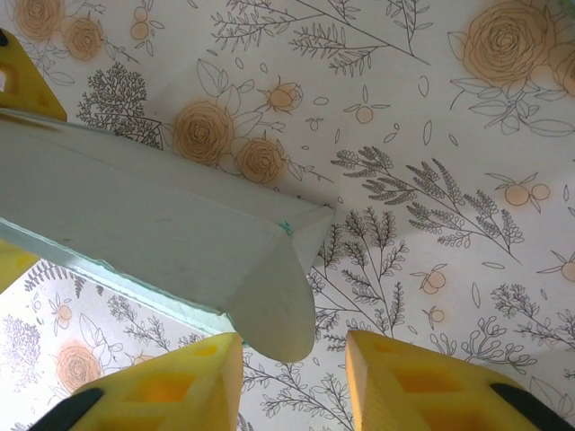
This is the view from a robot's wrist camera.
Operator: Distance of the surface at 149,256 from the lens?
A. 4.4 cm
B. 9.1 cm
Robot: B.
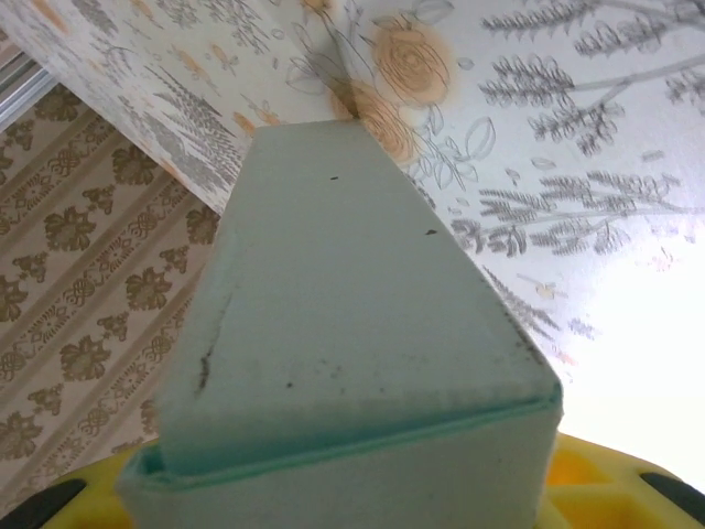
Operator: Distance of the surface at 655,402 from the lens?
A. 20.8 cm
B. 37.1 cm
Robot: A.
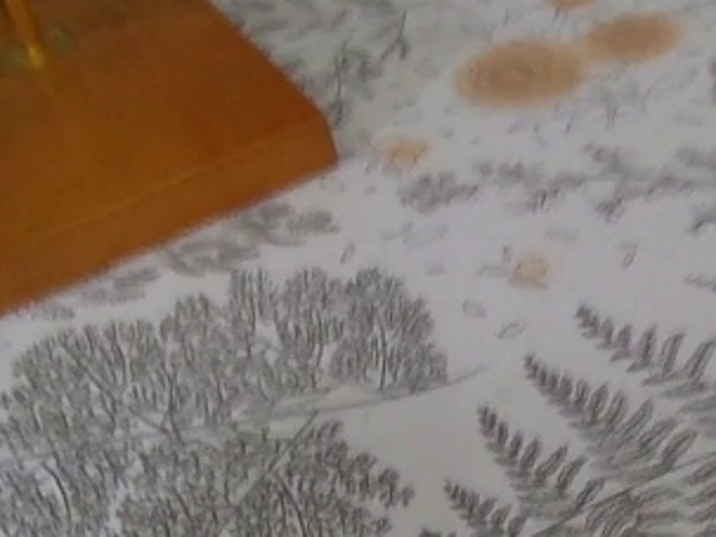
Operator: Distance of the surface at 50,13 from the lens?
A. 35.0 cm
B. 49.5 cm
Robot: A.
